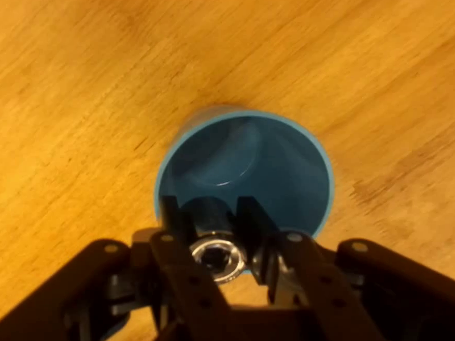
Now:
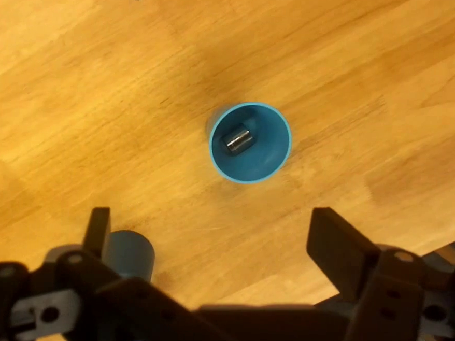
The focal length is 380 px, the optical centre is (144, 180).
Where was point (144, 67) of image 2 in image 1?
[92, 96]
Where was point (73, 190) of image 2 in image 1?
hidden
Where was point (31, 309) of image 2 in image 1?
on the gripper
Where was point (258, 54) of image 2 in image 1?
[290, 27]
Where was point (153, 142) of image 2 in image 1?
[139, 213]
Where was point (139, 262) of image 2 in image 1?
out of view
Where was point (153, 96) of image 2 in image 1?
[119, 141]
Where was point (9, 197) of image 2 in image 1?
out of view
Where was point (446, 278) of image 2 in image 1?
on the gripper
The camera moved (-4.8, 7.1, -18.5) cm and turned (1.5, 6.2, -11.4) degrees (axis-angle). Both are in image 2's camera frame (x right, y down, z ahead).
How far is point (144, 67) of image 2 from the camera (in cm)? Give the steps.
Match in image 1: (92, 96)
Lens distortion: small
Corrected for the turn = (92, 96) rotated by (-1.5, -6.2, 11.4) degrees = (67, 92)
Disparity in x = 67 − 144 = -77 px
Pixels from centre = 67 − 144 = -77 px
Depth = (focal length × move right − pixels from centre × move ahead) ÷ disparity = (380 × (-4.8) − (-77) × (-18.5)) ÷ (-77) = (-1824 − 1424.5) ÷ (-77) = -3248.5 ÷ (-77) = 42.2 cm
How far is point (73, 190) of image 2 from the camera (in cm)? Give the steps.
Match in image 1: hidden, so can't triangulate
Depth ≈ 47.0 cm
